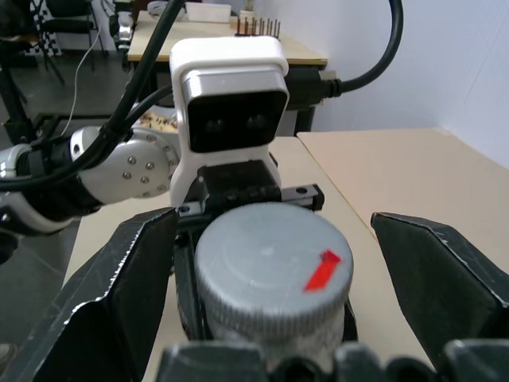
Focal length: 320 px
**Question:** Please work out how wide the grey lid is.
**Answer:** The real width of the grey lid is roughly 4.4 cm.

